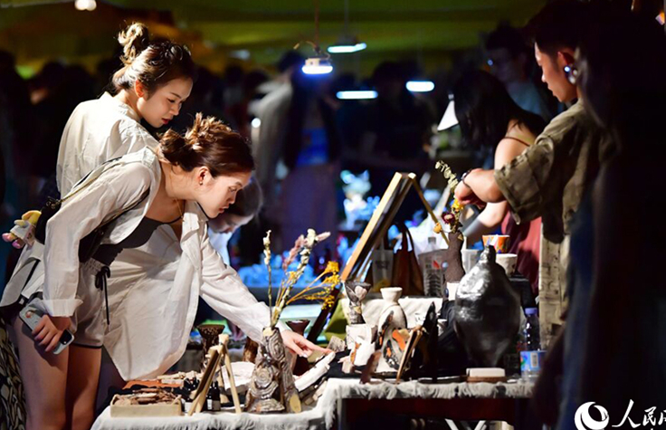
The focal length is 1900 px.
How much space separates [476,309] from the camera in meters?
5.79

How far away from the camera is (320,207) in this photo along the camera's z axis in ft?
39.7

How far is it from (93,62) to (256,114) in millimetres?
1189

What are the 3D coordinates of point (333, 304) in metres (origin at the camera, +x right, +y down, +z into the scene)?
(0.00, 0.35, 7.49)

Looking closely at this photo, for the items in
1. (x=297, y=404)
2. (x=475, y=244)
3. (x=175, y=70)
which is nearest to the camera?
(x=297, y=404)

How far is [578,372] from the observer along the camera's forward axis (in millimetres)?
5736

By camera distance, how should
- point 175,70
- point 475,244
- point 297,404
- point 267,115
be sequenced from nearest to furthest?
point 297,404 → point 175,70 → point 475,244 → point 267,115

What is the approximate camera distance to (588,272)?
18.6 ft

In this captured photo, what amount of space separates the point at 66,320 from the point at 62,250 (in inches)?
11.4

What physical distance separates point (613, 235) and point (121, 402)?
153cm

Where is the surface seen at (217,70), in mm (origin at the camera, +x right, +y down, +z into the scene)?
(-954, -1197, 15712)

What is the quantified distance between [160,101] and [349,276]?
98cm

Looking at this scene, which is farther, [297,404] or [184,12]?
[184,12]

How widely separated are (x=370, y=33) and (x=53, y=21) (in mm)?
3932

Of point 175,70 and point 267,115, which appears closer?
point 175,70

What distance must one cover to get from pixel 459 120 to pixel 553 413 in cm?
320

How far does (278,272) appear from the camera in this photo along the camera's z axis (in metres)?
12.1

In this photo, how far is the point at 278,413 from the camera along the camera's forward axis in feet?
18.1

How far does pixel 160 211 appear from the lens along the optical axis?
6.89 m

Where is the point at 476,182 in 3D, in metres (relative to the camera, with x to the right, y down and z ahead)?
(0.46, -0.10, 6.11)

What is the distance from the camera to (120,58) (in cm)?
727

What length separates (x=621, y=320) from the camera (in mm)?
5643
